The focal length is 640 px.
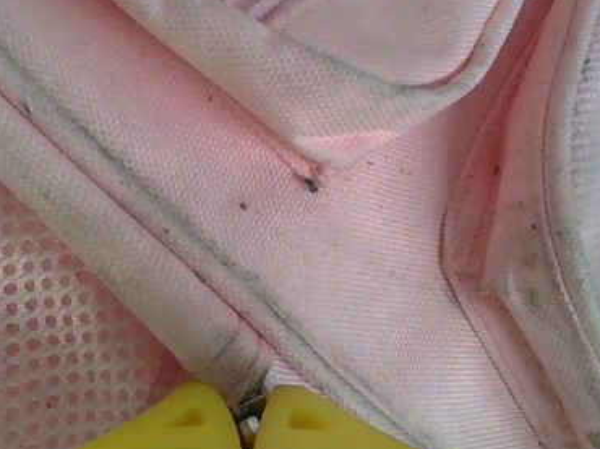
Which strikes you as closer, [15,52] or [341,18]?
[15,52]

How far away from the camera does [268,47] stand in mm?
90

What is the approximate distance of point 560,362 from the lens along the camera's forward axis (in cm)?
12.6

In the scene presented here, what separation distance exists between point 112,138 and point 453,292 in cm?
7.5

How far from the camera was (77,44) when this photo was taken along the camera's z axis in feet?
0.279

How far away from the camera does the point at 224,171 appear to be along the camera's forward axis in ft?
0.322

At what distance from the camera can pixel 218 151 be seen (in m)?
0.098

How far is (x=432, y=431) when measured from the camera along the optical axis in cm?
12.2

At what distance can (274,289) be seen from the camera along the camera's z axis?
3.96 inches

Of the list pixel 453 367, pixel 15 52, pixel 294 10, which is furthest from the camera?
pixel 453 367

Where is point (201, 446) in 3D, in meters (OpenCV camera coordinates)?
(-0.011, 0.026, 0.074)

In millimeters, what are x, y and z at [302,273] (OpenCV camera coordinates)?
(0, 8, 106)

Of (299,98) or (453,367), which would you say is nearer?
(299,98)

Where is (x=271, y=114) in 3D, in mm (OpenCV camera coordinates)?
(-4, -17, 95)

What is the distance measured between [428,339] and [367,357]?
1.7 cm

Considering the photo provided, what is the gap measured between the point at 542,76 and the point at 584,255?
0.124ft

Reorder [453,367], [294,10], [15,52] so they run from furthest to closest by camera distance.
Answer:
[453,367], [294,10], [15,52]

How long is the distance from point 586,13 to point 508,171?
43 millimetres

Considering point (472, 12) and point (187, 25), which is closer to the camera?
point (187, 25)

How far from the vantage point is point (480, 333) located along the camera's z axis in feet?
0.429

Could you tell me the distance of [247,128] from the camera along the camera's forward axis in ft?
0.335

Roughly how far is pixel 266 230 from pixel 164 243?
0.059 ft

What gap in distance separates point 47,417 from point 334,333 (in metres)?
0.047
